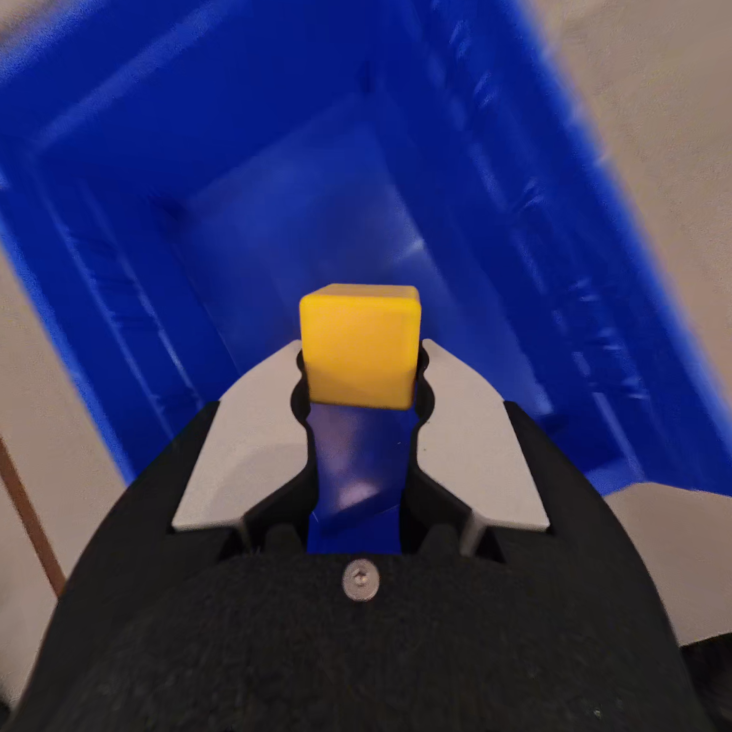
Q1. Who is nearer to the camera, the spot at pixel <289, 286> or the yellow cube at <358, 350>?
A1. yellow cube at <358, 350>

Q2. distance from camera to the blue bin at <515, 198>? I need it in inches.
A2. 5.5

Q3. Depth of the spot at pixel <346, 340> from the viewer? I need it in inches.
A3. 4.2

